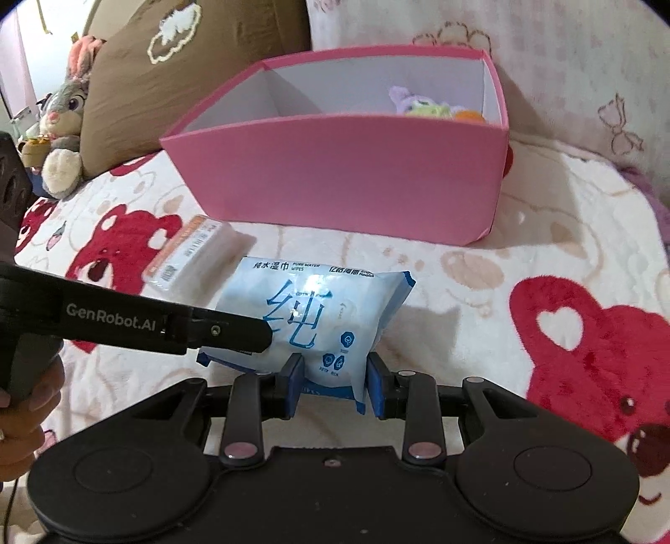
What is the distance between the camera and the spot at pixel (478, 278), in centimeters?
20.8 centimeters.
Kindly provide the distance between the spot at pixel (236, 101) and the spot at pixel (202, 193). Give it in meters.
0.132 meters.
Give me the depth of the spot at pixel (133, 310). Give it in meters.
0.102 meters.
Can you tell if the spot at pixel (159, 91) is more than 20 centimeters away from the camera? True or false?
True.
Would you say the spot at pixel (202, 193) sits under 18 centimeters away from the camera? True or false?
False.
